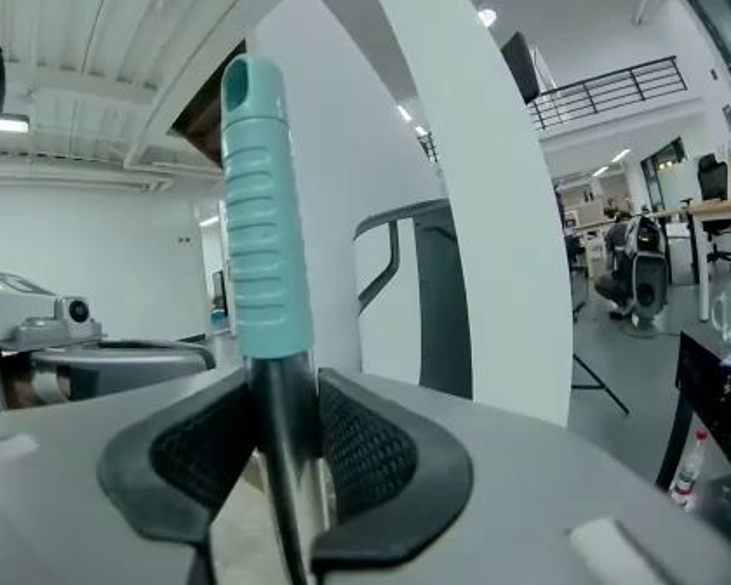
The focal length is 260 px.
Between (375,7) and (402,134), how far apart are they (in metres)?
2.191

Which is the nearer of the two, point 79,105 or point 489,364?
point 489,364

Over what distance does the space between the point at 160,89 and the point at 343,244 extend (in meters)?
1.785

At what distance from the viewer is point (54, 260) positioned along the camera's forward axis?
1.567 metres

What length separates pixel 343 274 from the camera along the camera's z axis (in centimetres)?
152.8

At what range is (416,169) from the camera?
3.159 m

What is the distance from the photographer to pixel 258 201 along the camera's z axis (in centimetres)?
7.1

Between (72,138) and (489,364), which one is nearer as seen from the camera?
(489,364)

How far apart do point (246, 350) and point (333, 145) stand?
5.733 ft

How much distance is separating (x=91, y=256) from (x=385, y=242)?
10.650ft

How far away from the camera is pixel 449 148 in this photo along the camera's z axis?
0.517 meters

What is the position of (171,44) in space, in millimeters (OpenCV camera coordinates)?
(-1215, -1649, 928)

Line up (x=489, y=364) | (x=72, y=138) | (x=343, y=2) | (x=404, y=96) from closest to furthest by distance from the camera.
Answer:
(x=489, y=364) < (x=72, y=138) < (x=343, y=2) < (x=404, y=96)

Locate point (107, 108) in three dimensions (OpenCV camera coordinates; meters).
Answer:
(-2.179, -1.535, 1.176)

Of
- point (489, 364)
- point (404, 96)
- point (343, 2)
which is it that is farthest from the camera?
point (404, 96)

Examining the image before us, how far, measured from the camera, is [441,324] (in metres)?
1.033

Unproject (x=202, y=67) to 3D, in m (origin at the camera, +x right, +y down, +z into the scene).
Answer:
(-0.991, -1.459, 1.077)

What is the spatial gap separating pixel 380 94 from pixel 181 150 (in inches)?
92.12

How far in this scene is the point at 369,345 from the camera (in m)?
1.256

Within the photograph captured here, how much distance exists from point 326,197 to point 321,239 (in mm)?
267

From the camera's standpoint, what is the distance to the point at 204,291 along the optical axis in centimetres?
330.0

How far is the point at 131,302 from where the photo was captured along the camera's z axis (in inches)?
94.13

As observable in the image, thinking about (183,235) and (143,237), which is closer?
(143,237)
